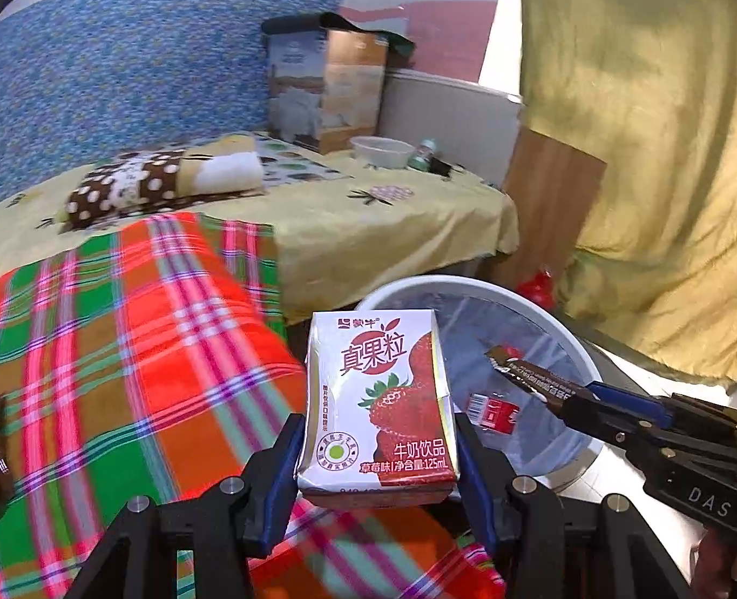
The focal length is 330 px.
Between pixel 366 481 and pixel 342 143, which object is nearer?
pixel 366 481

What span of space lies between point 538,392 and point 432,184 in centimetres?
88.7

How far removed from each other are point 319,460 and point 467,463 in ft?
0.147

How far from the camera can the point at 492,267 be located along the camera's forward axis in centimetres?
113.5

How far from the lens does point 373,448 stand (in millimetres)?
96

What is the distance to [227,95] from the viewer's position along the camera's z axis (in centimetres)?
113.1

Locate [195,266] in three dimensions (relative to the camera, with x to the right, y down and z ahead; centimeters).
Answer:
(-17.0, -3.6, 29.7)

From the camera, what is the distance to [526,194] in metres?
0.955

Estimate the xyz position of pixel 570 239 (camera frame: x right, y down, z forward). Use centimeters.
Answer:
(62.5, -20.4, 89.1)

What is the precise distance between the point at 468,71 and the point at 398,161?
46.9cm

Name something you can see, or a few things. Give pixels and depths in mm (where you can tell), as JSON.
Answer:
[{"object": "tall carton box", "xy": [324, 91], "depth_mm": 1002}, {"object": "white trash bin", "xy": [545, 356], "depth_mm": 325}, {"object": "white bowl", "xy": [381, 150], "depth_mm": 1044}, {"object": "yellow curtain", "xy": [681, 145]}, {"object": "small strawberry milk drink carton", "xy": [378, 404], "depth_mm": 107}, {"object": "brown polka-dot pillow", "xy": [130, 188], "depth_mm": 549}]

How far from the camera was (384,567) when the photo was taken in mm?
122

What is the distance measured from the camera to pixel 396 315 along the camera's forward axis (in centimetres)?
13.2

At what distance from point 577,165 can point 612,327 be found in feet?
1.790

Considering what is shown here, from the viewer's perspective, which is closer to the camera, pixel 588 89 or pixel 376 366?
pixel 376 366

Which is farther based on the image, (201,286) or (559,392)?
(201,286)

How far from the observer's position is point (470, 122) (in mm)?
1020

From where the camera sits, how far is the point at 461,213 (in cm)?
84.2
